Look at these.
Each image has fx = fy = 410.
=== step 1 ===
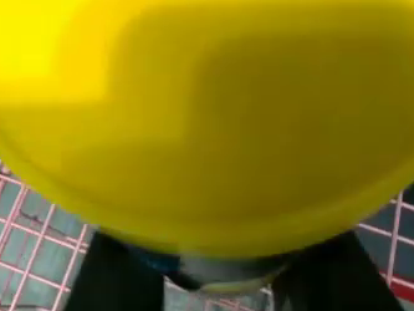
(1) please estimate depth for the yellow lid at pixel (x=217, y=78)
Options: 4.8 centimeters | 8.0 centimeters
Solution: 4.8 centimeters
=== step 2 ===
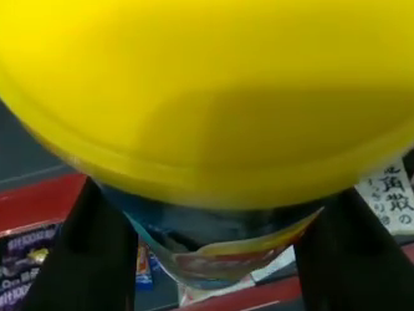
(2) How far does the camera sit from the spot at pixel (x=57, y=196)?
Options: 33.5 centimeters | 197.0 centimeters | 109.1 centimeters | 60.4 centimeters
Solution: 33.5 centimeters
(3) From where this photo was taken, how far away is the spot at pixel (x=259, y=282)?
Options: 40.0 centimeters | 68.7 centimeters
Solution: 68.7 centimeters
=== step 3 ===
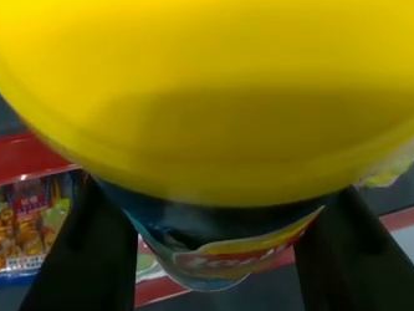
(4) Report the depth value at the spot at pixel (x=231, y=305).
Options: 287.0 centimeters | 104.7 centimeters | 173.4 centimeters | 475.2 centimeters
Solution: 104.7 centimeters
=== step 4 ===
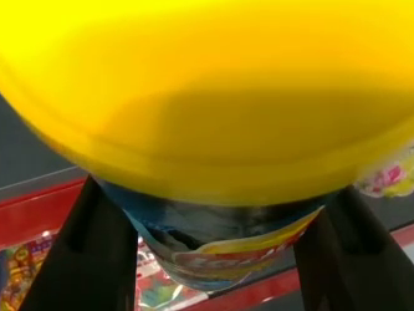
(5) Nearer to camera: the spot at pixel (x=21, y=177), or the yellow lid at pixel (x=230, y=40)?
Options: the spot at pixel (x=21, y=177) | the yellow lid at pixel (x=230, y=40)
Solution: the yellow lid at pixel (x=230, y=40)
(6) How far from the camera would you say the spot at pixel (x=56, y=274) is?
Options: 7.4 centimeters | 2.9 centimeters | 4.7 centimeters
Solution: 7.4 centimeters
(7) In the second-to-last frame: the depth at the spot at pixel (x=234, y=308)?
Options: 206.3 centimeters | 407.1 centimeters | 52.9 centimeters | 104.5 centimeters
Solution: 104.5 centimeters
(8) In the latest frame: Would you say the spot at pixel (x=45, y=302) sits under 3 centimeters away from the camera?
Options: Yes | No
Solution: No
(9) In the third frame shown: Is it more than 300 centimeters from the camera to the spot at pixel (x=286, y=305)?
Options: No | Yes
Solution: No
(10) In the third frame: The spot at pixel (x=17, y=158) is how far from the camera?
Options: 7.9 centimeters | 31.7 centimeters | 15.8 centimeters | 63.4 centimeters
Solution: 31.7 centimeters
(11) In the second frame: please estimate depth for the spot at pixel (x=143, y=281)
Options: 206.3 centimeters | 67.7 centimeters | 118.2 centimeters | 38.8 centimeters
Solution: 67.7 centimeters
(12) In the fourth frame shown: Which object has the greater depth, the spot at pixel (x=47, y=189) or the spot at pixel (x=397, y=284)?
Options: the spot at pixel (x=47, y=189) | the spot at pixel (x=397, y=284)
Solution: the spot at pixel (x=47, y=189)
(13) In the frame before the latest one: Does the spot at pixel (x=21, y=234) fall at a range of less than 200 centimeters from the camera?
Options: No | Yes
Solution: Yes
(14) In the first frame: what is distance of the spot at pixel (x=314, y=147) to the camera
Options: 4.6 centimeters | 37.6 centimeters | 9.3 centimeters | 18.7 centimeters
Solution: 4.6 centimeters
